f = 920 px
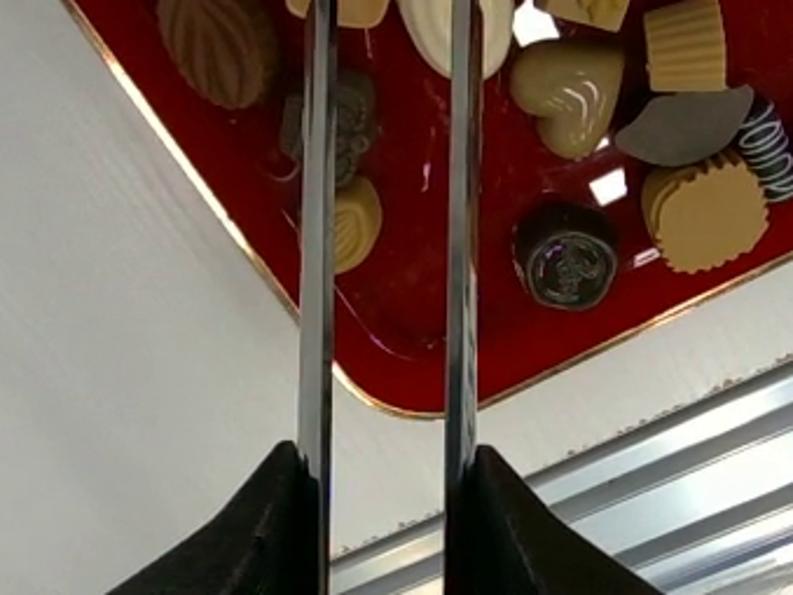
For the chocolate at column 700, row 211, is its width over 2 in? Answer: No
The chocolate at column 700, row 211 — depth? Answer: Around 8.9 in
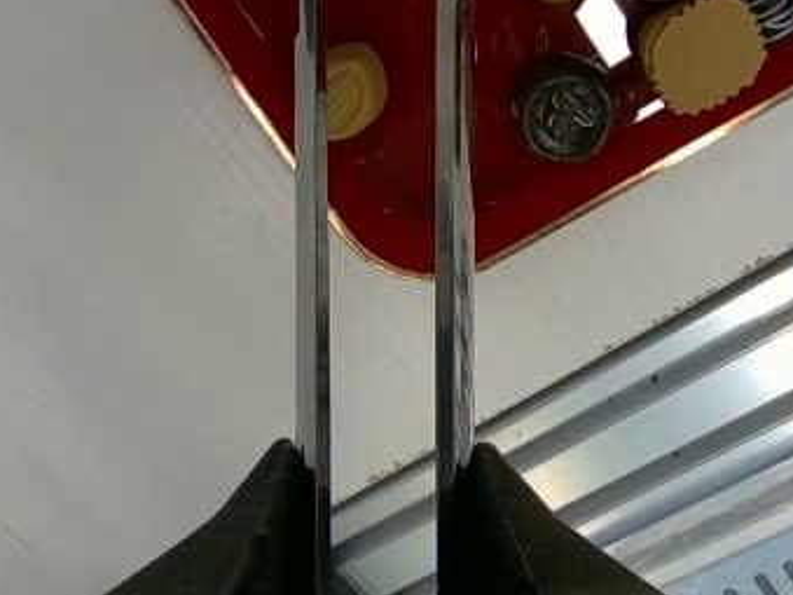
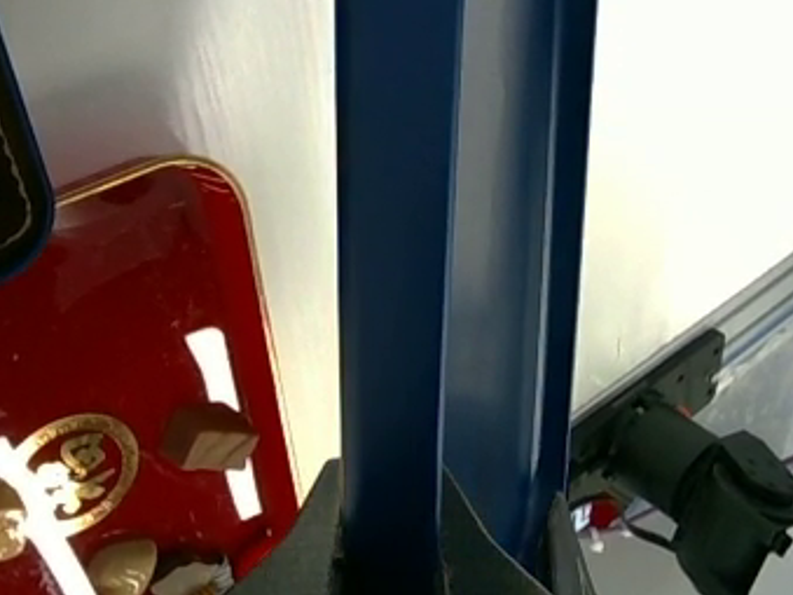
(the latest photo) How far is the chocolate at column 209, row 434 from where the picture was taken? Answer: Around 14.3 in
